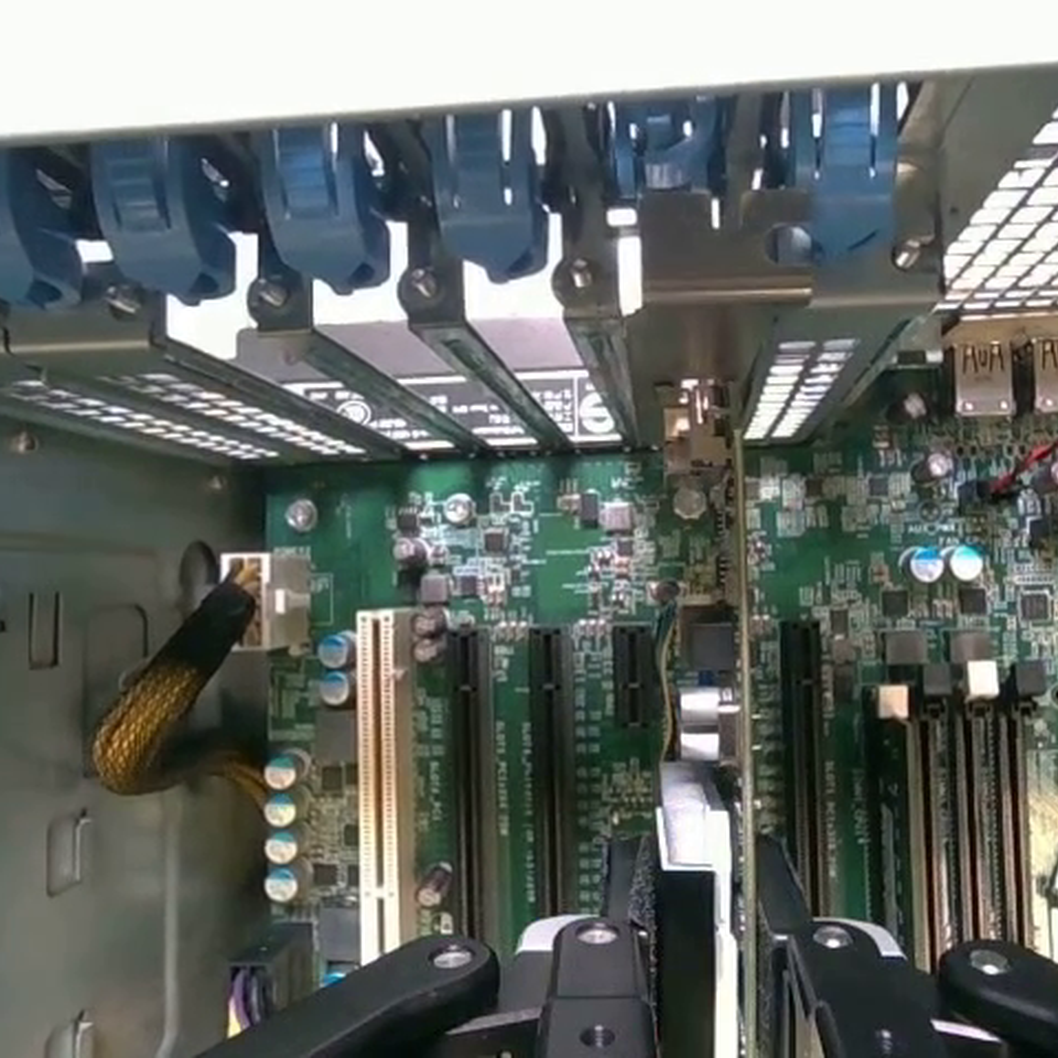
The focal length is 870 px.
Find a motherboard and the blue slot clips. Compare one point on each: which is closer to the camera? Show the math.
Motherboard: pixel (516, 532), depth: about 22.1 cm
Blue slot clips: pixel (477, 186), depth: about 9.6 cm
Comparison: 9.6 < 22.1
Closer to the camera: blue slot clips
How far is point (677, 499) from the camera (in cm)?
21.7
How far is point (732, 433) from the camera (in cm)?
18.0
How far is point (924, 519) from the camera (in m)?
0.214
